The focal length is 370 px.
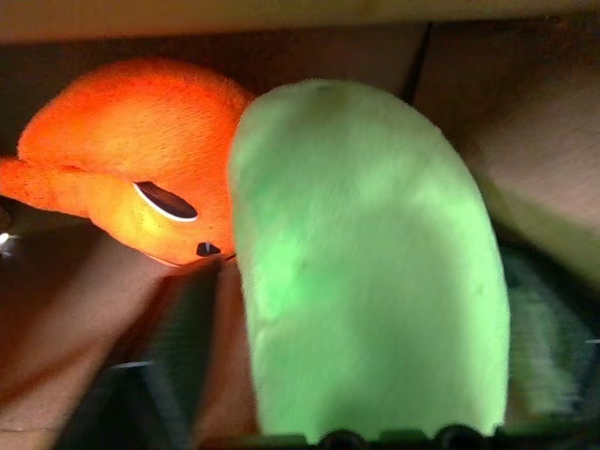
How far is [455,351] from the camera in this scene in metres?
0.07

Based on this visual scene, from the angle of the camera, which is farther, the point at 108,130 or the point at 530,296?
the point at 108,130

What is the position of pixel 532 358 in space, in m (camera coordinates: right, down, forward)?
(0.048, 0.027, 0.074)

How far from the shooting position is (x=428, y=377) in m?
0.07

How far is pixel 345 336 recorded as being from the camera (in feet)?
0.23

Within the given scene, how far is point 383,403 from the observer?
6.7 centimetres

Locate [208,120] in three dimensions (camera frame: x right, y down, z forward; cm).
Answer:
(-2.9, -3.5, 12.4)

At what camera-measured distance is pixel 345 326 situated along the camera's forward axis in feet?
0.23

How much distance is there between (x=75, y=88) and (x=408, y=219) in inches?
4.68

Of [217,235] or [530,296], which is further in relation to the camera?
[217,235]

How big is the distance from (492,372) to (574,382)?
13 millimetres

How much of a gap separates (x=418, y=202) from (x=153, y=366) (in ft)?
0.20

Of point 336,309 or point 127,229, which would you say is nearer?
point 336,309

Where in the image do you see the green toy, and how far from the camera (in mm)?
[365, 262], 74 mm

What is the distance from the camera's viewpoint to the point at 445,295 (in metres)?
0.07

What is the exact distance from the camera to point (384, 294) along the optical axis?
0.233 feet

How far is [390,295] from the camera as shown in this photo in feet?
0.23

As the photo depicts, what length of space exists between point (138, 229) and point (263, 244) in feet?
0.23
